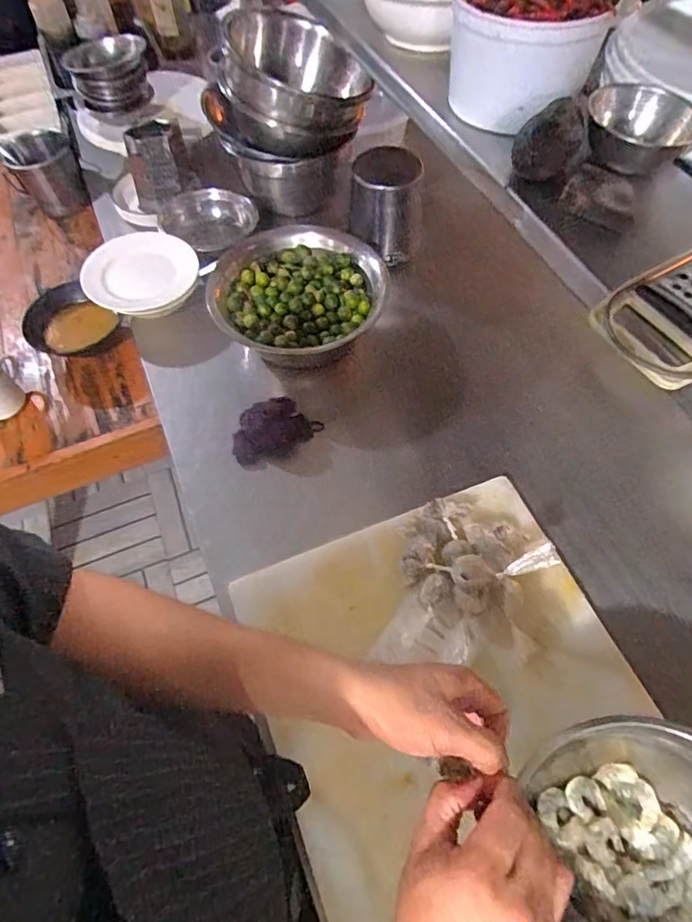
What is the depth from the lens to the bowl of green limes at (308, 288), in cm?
84.3
